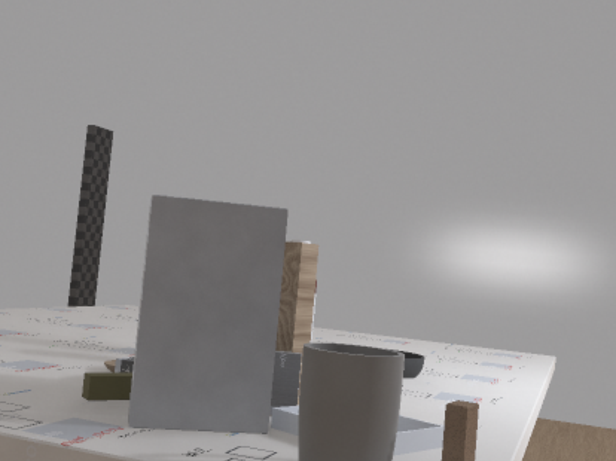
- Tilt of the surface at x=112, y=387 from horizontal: 90°
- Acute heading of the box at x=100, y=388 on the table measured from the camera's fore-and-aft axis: 57°
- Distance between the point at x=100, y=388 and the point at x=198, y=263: 8.0 inches
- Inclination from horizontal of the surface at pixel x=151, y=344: 90°
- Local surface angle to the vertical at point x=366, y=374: 0°
